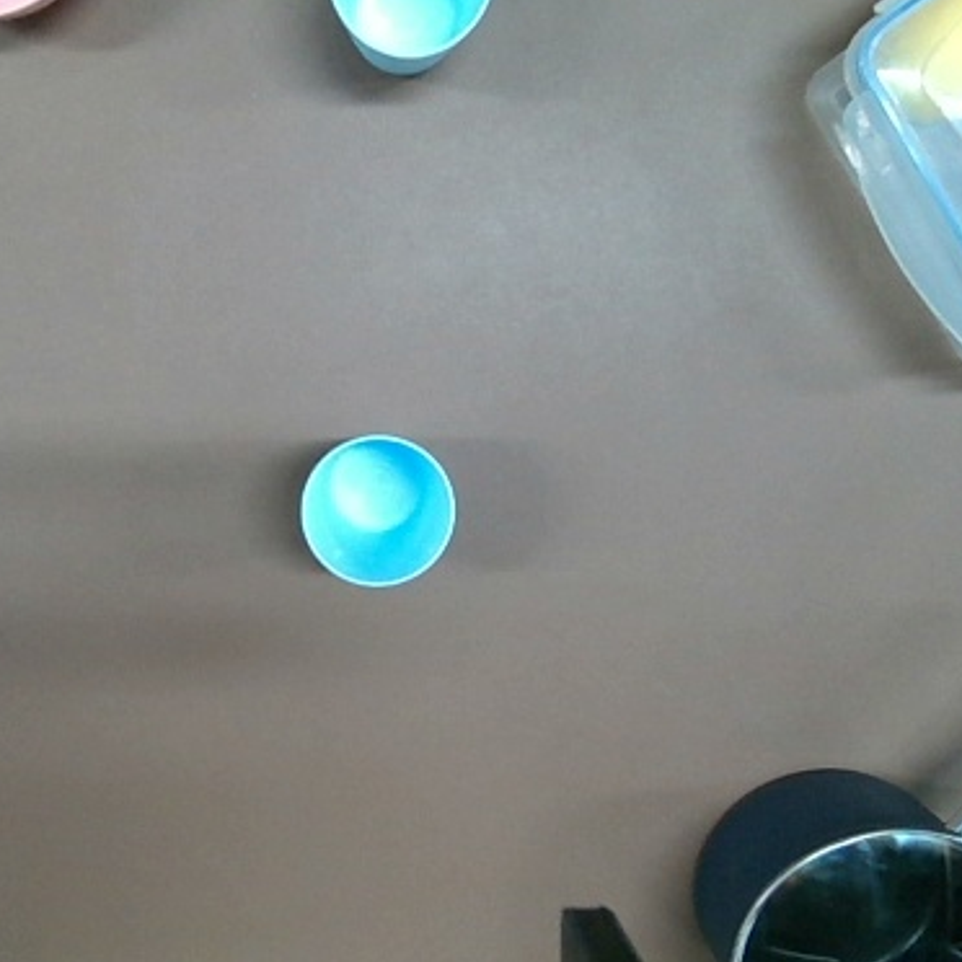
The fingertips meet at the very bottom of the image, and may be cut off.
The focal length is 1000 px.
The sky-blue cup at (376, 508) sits 41.9 centimetres from the gripper's fingertips.
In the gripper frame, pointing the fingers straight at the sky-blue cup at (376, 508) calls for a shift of 3.7 centimetres to the right and 4.2 centimetres up.
